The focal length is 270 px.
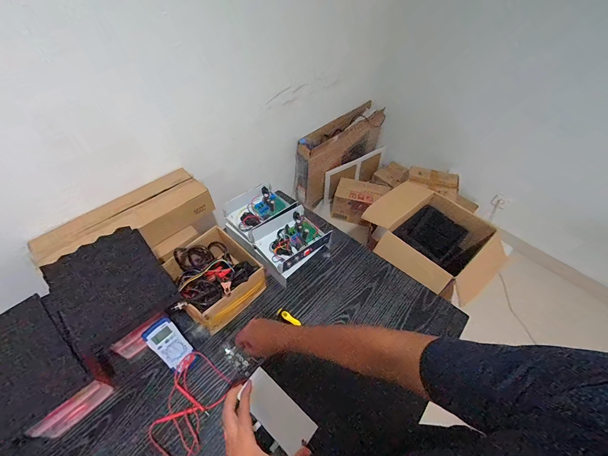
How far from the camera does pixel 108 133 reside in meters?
1.207

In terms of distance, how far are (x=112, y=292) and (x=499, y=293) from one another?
2.028 m

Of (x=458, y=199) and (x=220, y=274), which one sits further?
(x=458, y=199)

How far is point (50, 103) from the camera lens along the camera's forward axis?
1.016 metres

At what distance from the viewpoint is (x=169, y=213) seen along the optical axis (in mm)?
1023

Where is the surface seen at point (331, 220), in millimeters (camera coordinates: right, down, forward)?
(200, -54, 1955)

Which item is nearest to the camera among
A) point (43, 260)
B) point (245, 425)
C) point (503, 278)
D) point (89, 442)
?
point (245, 425)

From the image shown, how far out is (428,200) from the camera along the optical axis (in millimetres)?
1144

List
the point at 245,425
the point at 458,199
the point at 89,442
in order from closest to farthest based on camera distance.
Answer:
the point at 245,425 < the point at 89,442 < the point at 458,199

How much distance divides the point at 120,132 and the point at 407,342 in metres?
1.402

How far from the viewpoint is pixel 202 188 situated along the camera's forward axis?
107.5 centimetres

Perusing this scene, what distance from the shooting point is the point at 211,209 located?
110.3cm

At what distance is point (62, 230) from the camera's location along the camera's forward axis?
91.7 centimetres

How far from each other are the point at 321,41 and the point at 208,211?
113.1 cm

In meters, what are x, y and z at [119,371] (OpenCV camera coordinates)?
(-0.438, 0.342, 0.652)

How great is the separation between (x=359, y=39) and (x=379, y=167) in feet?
2.671

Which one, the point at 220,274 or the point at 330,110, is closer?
the point at 220,274

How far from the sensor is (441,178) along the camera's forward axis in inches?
66.78

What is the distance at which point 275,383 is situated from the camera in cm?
49.2

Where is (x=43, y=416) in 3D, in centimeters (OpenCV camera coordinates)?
(-52.8, 38.3, 55.6)

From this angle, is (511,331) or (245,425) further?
(511,331)

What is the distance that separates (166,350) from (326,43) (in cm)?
159.9

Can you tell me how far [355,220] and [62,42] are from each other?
164.8 centimetres
